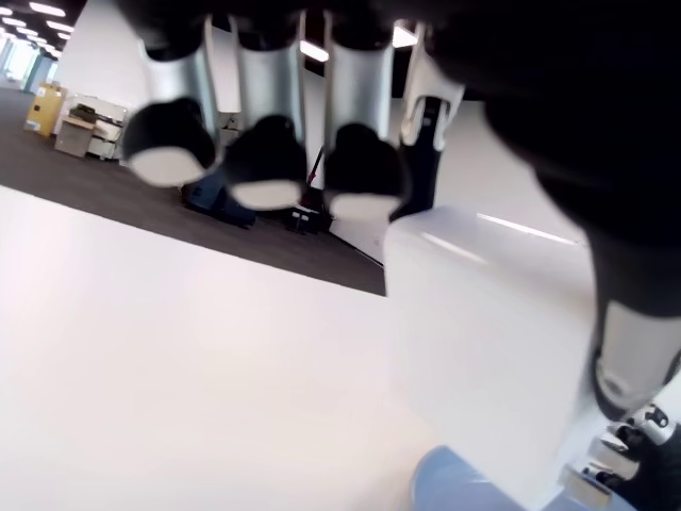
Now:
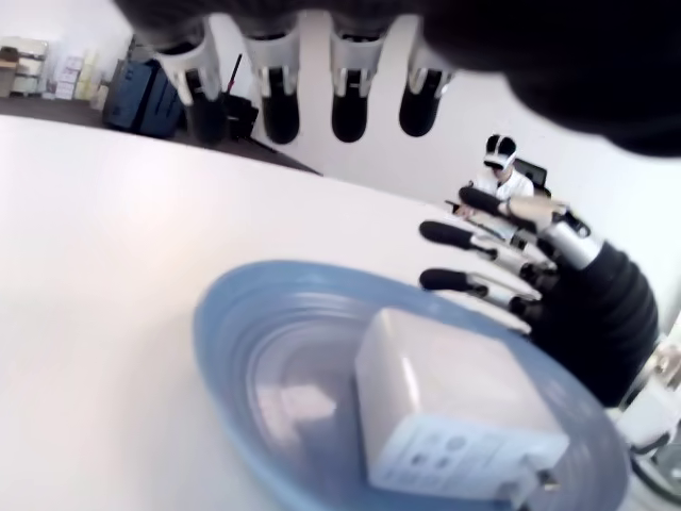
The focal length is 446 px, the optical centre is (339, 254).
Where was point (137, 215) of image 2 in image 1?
[288, 374]
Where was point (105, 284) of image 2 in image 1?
[289, 459]
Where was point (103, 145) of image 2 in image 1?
[226, 273]
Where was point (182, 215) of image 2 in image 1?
[324, 372]
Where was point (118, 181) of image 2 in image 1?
[256, 327]
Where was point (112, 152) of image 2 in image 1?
[237, 285]
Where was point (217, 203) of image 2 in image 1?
[348, 355]
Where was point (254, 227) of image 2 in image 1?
[386, 384]
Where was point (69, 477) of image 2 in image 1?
out of view
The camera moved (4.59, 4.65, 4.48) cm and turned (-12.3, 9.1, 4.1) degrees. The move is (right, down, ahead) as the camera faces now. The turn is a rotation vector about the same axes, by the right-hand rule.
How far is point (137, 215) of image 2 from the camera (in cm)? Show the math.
In image 1: (288, 374)
Lens distortion: too large to triangulate
Depth by eye ≈ 25.1 cm
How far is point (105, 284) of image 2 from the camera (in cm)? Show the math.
In image 1: (289, 459)
Lens distortion: too large to triangulate
Depth by eye ≈ 16.4 cm
